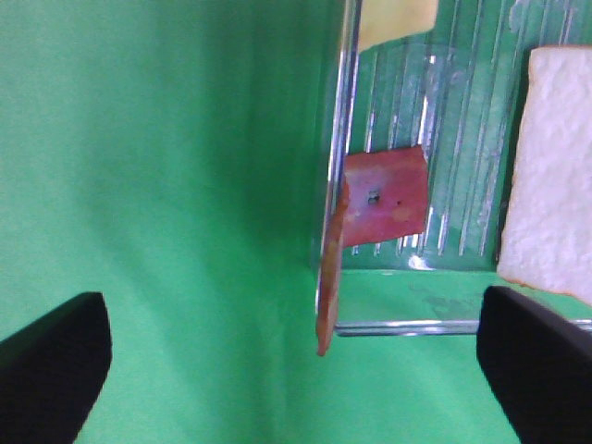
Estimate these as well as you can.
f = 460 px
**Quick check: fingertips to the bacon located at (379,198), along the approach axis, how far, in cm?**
9.7cm

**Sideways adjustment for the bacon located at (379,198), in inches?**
Right by 1.6in

